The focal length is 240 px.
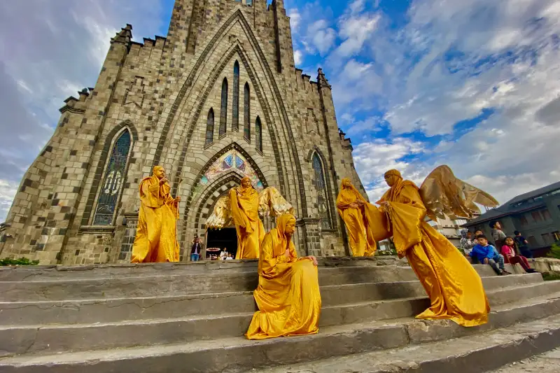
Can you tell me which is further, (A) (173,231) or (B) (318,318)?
(A) (173,231)

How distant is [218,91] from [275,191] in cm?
849

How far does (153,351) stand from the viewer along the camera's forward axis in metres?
2.28

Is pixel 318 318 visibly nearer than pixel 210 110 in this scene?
Yes

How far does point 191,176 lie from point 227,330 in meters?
8.97

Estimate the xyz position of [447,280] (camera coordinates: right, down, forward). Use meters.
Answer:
(2.26, 1.26, 3.19)

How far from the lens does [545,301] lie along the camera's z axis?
12.5ft

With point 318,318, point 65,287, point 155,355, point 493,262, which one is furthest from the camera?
point 493,262

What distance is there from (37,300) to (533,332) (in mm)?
6407

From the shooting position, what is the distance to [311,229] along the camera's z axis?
1066cm

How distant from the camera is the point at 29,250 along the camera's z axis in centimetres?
883

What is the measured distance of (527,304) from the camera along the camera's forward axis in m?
3.72

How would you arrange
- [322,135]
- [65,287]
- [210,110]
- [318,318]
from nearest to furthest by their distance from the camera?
[318,318], [65,287], [210,110], [322,135]

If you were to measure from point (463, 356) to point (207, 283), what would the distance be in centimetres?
341

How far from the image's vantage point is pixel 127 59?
12.9m

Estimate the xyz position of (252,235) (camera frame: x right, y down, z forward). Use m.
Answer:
(-0.73, 1.30, 6.27)

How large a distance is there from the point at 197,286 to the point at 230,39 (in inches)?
590

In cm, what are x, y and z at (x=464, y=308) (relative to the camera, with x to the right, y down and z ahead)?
(231, 153, 296)

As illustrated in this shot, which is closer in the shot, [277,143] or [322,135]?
[277,143]

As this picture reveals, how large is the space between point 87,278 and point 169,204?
93.5 inches

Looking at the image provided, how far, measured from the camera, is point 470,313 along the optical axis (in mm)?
2922

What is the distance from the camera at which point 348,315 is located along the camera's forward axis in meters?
3.08

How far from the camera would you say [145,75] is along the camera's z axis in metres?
12.8
